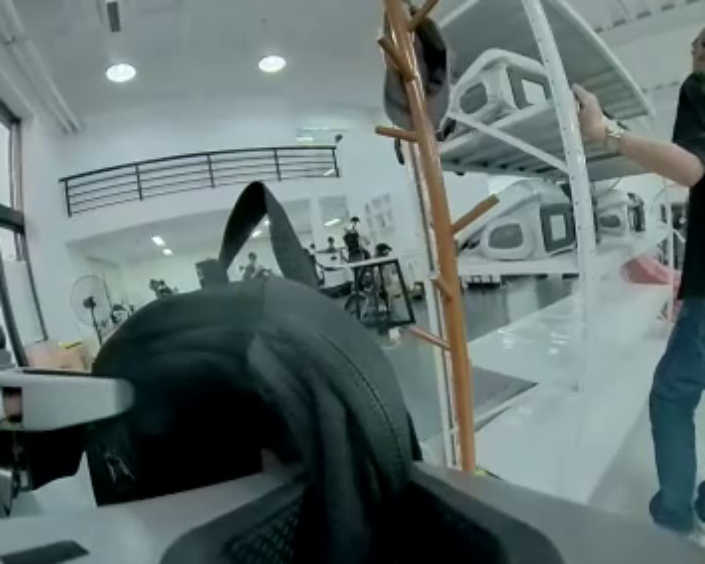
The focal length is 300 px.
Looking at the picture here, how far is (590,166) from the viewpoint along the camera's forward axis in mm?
1284

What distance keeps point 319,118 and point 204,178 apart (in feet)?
9.10

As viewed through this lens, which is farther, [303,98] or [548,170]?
[303,98]

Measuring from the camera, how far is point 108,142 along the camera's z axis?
4.71 m

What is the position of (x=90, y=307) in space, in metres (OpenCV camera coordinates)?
(-3.937, 0.296, 3.714)

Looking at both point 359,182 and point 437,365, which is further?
point 359,182

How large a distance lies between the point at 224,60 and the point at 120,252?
12.687 feet

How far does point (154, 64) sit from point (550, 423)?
6.80m

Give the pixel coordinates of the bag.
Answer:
(234, 377)

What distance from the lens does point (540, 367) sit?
869mm

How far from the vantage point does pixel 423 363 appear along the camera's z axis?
212.7 centimetres

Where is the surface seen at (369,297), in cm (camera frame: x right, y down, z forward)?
(20.5, 19.2, 362.7)

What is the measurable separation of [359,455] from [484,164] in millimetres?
1462

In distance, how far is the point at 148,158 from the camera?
5.05 metres

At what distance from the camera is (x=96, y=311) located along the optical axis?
3.91 meters

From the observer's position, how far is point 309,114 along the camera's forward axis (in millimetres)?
6193

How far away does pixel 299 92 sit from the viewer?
5794 mm

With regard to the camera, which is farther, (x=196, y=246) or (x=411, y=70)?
(x=196, y=246)
